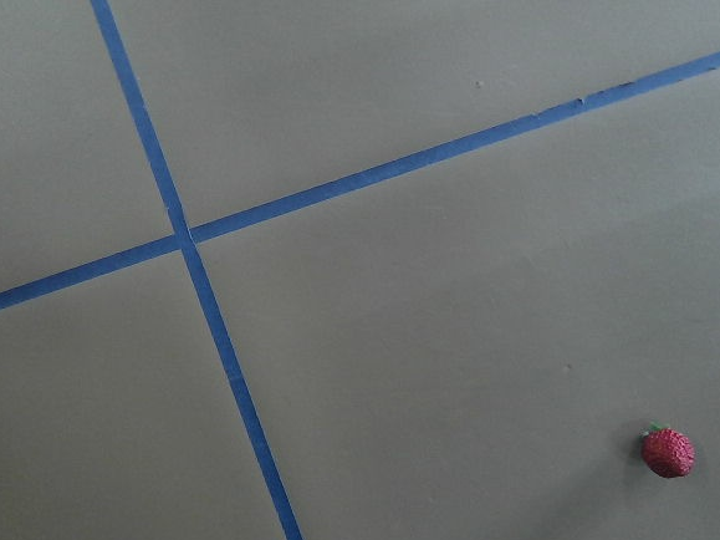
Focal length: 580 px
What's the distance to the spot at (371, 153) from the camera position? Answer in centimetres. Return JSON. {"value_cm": 36.6}
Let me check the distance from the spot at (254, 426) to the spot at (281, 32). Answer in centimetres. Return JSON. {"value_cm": 24.7}
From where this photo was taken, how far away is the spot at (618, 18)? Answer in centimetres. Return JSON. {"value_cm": 36.8}
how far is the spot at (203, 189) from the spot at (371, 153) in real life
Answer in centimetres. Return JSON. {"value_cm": 10.7}
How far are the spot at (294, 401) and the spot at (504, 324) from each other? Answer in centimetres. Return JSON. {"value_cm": 14.4}
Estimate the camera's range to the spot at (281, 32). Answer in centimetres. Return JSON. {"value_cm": 36.2}
